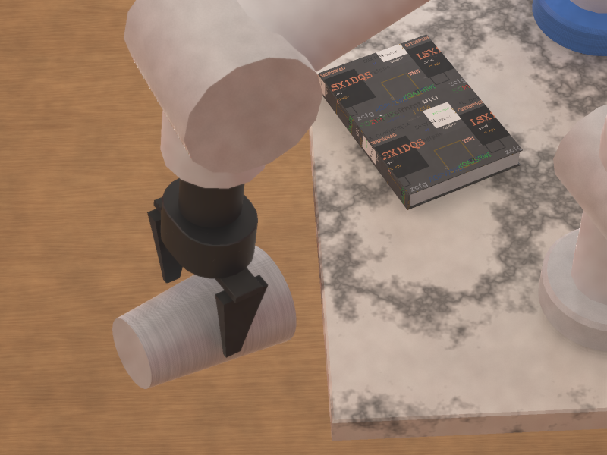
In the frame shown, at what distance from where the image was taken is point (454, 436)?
207.6cm

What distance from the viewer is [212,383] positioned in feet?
6.998

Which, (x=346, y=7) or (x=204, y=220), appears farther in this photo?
(x=204, y=220)

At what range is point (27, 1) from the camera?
104.18 inches

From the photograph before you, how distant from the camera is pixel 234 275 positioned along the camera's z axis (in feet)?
3.341

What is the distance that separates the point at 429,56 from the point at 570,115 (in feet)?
0.481

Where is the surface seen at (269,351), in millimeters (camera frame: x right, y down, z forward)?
(-47, 173, 2168)

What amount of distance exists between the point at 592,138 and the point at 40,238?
1.265 m

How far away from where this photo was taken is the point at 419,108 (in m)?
1.454

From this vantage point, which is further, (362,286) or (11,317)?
(11,317)

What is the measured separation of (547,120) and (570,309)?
255mm

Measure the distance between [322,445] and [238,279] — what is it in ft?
3.556

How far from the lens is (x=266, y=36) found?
887 millimetres

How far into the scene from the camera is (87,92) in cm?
250.4

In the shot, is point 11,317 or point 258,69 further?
point 11,317

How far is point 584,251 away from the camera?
126.0cm

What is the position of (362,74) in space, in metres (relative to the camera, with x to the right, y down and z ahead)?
(0.056, -0.146, 1.483)
